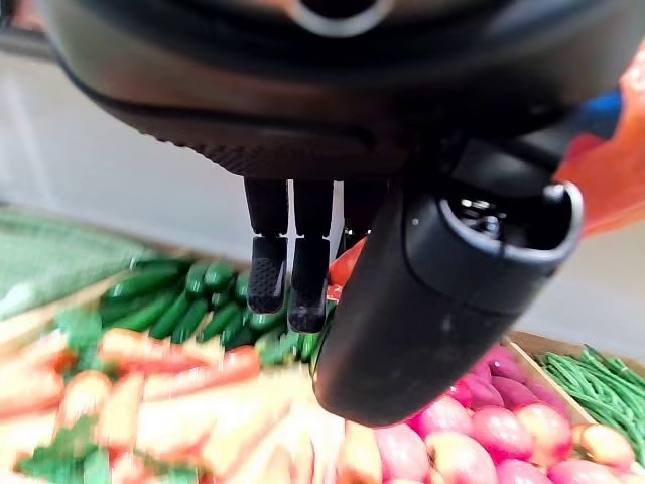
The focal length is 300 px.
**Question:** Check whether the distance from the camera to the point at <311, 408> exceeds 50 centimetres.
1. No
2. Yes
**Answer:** 1. No

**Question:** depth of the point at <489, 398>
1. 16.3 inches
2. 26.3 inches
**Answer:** 1. 16.3 inches

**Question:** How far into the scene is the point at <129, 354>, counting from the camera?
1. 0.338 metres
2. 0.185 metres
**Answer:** 1. 0.338 metres

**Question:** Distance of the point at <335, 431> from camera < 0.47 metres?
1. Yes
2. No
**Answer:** 1. Yes

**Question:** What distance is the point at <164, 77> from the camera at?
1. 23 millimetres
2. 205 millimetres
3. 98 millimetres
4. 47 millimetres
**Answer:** 4. 47 millimetres

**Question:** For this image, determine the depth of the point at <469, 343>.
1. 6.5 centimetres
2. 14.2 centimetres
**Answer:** 1. 6.5 centimetres

